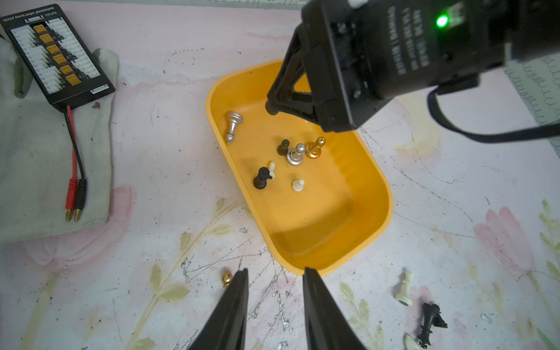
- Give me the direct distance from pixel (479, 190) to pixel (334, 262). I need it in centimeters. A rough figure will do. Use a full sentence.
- Pixel (479, 190) and pixel (334, 262) are 34 centimeters apart.
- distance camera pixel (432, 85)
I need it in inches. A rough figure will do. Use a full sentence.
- Pixel (432, 85) is at a depth of 4 inches.
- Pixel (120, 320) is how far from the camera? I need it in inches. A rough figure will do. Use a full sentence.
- From where the picture was taken, pixel (120, 320) is about 8 inches away.
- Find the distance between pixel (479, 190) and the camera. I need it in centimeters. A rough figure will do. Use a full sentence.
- The distance from the camera to pixel (479, 190) is 35 centimeters.
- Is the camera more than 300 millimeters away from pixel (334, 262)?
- no
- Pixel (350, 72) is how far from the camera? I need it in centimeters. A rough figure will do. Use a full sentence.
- From the lens, pixel (350, 72) is about 11 centimeters away.
